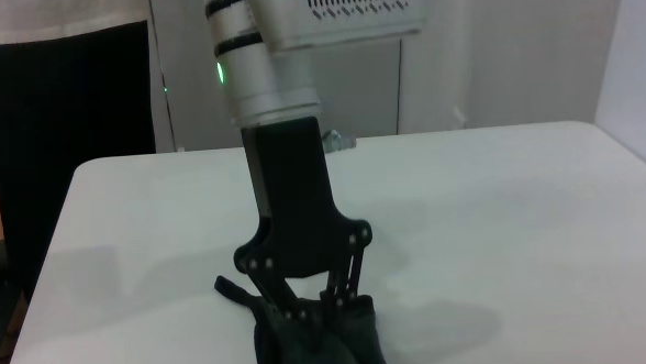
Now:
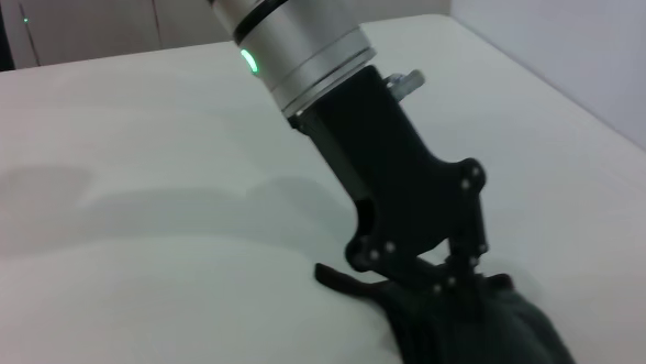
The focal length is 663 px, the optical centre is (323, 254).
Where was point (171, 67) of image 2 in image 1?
hidden
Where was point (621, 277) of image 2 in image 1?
out of view
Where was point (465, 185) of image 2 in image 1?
moved
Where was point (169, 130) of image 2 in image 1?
hidden
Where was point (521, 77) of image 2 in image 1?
out of view
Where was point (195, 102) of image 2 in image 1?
hidden
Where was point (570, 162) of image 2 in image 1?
out of view
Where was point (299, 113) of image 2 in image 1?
moved
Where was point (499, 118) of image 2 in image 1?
out of view
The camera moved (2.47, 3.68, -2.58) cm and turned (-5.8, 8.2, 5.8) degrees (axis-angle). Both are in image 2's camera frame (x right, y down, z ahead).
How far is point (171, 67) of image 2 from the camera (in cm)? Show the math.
In image 1: hidden, so can't triangulate
Estimated depth ≈ 69.8 cm
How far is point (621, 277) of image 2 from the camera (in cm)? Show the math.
In image 1: out of view, so can't triangulate
Estimated depth ≈ 45.2 cm
